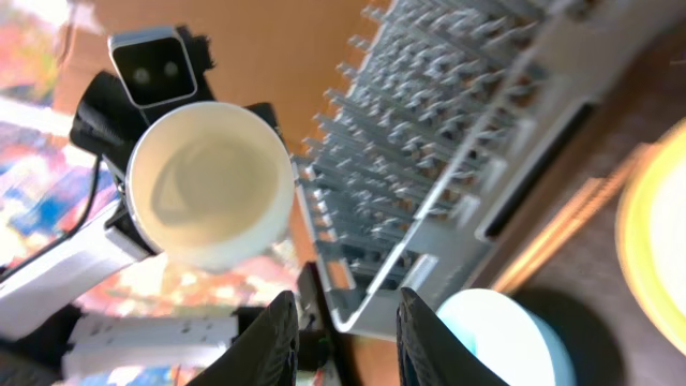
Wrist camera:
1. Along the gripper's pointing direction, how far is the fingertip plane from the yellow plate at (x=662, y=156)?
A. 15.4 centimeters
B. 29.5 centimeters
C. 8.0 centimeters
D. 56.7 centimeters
A
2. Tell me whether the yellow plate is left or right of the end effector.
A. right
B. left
A
